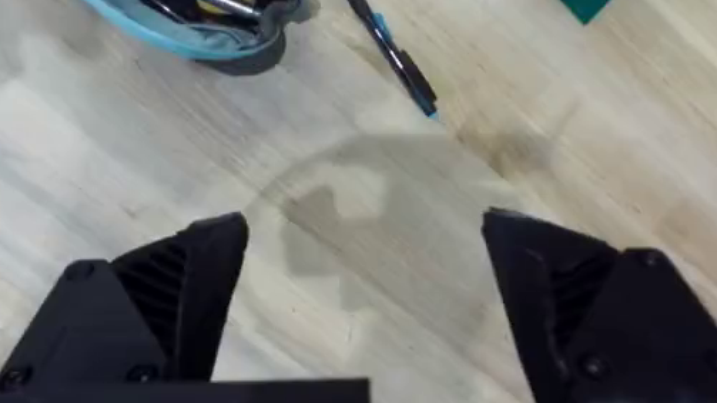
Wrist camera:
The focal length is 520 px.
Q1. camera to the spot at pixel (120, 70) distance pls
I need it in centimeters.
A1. 40.2

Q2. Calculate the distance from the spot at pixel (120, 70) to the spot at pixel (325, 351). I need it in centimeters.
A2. 27.7

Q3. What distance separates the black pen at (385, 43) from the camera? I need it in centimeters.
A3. 40.2

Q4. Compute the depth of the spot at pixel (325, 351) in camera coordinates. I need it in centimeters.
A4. 43.7

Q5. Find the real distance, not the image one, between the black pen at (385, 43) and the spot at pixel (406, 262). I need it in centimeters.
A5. 17.7

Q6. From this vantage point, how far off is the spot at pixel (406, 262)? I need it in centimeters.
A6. 43.1

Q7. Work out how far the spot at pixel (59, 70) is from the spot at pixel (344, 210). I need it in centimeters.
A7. 24.5

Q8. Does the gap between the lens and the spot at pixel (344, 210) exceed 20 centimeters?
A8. yes

